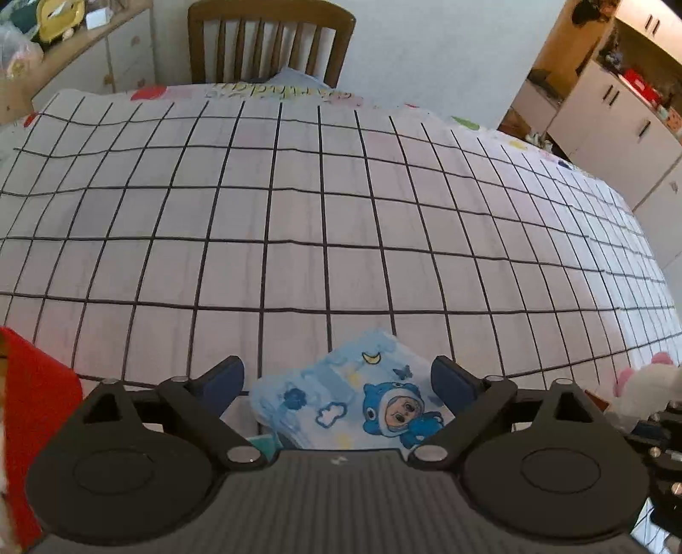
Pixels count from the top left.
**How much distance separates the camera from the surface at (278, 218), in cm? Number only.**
21.0

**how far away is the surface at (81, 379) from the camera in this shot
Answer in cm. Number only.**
13.0

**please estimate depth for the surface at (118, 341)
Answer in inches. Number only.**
5.8

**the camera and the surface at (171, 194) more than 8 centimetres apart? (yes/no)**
Yes

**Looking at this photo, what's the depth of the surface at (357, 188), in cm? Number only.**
23.9

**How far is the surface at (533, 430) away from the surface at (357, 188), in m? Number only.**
0.212

